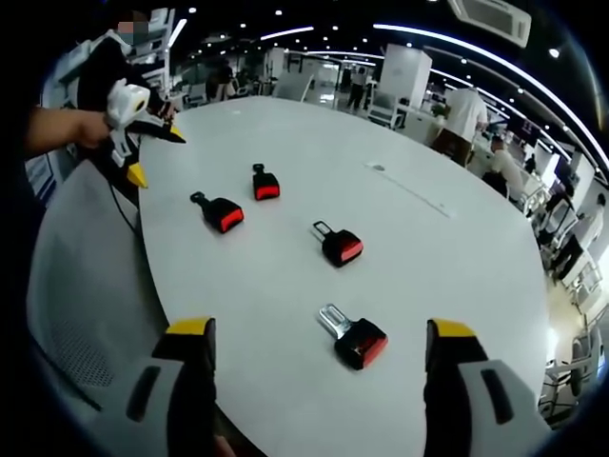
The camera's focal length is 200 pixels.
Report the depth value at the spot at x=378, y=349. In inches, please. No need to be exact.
7 in
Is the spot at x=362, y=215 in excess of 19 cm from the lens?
yep
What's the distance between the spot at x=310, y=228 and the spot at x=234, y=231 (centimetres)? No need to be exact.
13 cm
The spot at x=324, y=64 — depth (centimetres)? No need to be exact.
405 cm
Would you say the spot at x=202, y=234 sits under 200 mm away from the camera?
nope
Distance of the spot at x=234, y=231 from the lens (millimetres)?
319 mm
